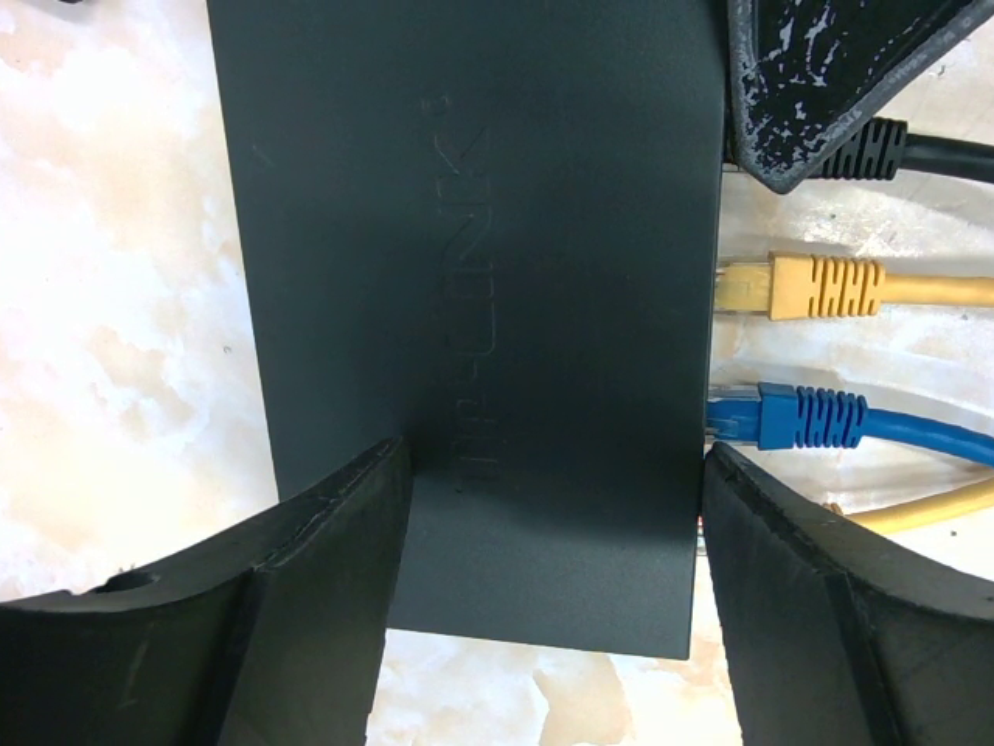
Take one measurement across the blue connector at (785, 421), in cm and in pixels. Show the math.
Actual size ≈ 1.3 cm
Opposite edges: (783, 448), (789, 386)
Size in the image = √((789 − 783)² + (448 − 386)²) = 62 px
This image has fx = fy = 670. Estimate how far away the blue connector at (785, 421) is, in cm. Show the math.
Depth = focal length × actual size / size in the image = 670 × 1.3 / 62 = 14.0 cm
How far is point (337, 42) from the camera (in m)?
0.127
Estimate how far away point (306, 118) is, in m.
0.132
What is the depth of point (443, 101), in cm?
12.7
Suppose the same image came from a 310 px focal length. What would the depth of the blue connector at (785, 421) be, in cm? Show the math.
Depth = focal length × actual size / size in the image = 310 × 1.3 / 62 = 6.5 cm
